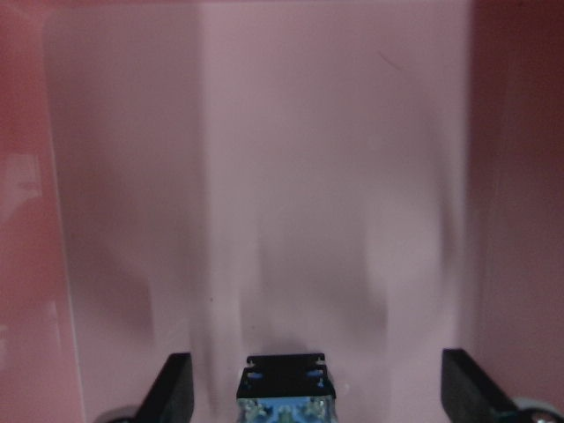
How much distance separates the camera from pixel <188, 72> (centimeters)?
~14.9 cm.
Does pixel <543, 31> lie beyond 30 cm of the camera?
No.
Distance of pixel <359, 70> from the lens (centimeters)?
~14.8 cm.
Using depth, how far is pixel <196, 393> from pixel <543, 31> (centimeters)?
~19.2 cm.
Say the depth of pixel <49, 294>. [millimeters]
~160 mm.
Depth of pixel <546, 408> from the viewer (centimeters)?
~16.8 cm.
